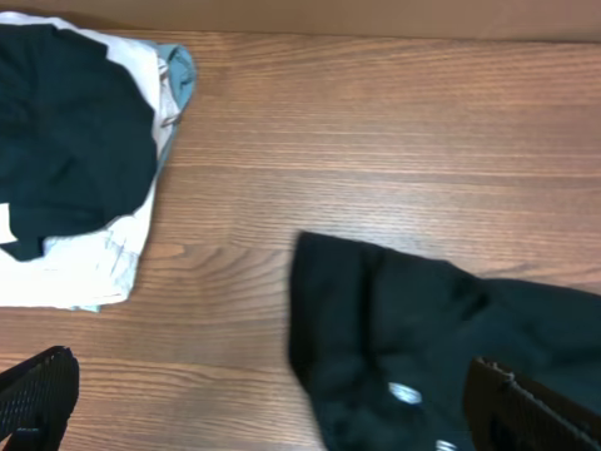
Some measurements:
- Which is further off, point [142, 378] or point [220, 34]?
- point [220, 34]
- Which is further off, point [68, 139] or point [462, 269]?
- point [462, 269]
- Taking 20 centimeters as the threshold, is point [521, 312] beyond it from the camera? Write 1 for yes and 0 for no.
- 1
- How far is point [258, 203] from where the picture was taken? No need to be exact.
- about 44 centimeters
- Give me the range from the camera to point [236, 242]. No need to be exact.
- about 43 centimeters
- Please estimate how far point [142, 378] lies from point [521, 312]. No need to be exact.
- about 39 centimeters
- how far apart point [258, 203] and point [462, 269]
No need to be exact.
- about 23 centimeters
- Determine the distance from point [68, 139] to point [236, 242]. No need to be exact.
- about 19 centimeters
